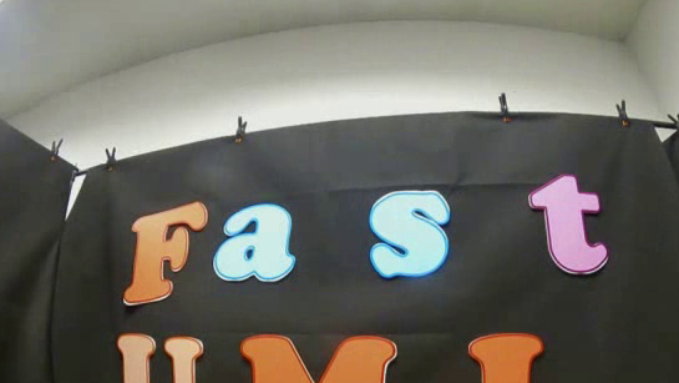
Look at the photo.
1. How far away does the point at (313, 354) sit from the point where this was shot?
756 mm
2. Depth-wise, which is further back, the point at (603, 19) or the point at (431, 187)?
The point at (603, 19)
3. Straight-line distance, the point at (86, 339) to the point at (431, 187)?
996 mm
